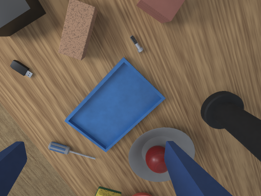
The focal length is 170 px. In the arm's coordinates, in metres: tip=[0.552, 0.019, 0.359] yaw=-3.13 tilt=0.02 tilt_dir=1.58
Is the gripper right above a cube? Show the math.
Cube: at (163, 1)
Where the gripper would land: (107, 66)
Error right in the picture ≈ 0.090 m
Error up in the picture ≈ 0.114 m
Picture right, in the arm's axes = (cos(yaw), sin(yaw)) = (cos(-3.13), sin(-3.13)) = (-1.000, -0.012)
Picture up, in the arm's axes = (-sin(yaw), cos(yaw)) = (0.012, -1.000)
Move = error right × picture right + error up × picture up = 0.090 × (-1.000, -0.012) + 0.114 × (0.012, -1.000) = (-0.089, -0.115) m
New position = tip + move = (0.552, 0.019) + (-0.089, -0.115) = (0.463, -0.096) m
Length of the move = √((-0.089)² + (-0.115)²) = 0.145 m
Lined up (within 0.02 m)? 0.145 ≥ 0.02, so no
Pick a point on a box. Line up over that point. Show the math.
Box: at (77, 29)
Where the gripper would land: (107, 66)
Error right in the picture ≈ -0.051 m
Error up in the picture ≈ 0.073 m
Picture right, in the arm's axes = (cos(yaw), sin(yaw)) = (cos(-3.13), sin(-3.13)) = (-1.000, -0.012)
Picture up, in the arm's axes = (-sin(yaw), cos(yaw)) = (0.012, -1.000)
Move = error right × picture right + error up × picture up = -0.051 × (-1.000, -0.012) + 0.073 × (0.012, -1.000) = (0.052, -0.072) m
New position = tip + move = (0.552, 0.019) + (0.052, -0.072) = (0.604, -0.053) m
Length of the move = √(0.052² + (-0.072)²) = 0.089 m
Lined up already (within 0.02 m)? 0.089 ≥ 0.02, so no
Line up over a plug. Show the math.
Plug: at (21, 69)
Where the gripper would land: (107, 66)
Error right in the picture ≈ -0.180 m
Error up in the picture ≈ -0.004 m
Picture right, in the arm's axes = (cos(yaw), sin(yaw)) = (cos(-3.13), sin(-3.13)) = (-1.000, -0.012)
Picture up, in the arm's axes = (-sin(yaw), cos(yaw)) = (0.012, -1.000)
Move = error right × picture right + error up × picture up = -0.180 × (-1.000, -0.012) + (-0.004) × (0.012, -1.000) = (0.180, 0.006) m
New position = tip + move = (0.552, 0.019) + (0.180, 0.006) = (0.732, 0.025) m
Length of the move = √(0.180² + 0.006²) = 0.180 m
Lined up already (within 0.02 m)? 0.180 ≥ 0.02, so no
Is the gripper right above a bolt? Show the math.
Bolt: at (136, 44)
Where the gripper would land: (107, 66)
Error right in the picture ≈ 0.059 m
Error up in the picture ≈ 0.046 m
Picture right, in the arm's axes = (cos(yaw), sin(yaw)) = (cos(-3.13), sin(-3.13)) = (-1.000, -0.012)
Picture up, in the arm's axes = (-sin(yaw), cos(yaw)) = (0.012, -1.000)
Move = error right × picture right + error up × picture up = 0.059 × (-1.000, -0.012) + 0.046 × (0.012, -1.000) = (-0.058, -0.047) m
New position = tip + move = (0.552, 0.019) + (-0.058, -0.047) = (0.494, -0.028) m
Length of the move = √((-0.058)² + (-0.047)²) = 0.075 m
Lined up (within 0.02 m)? 0.075 ≥ 0.02, so no
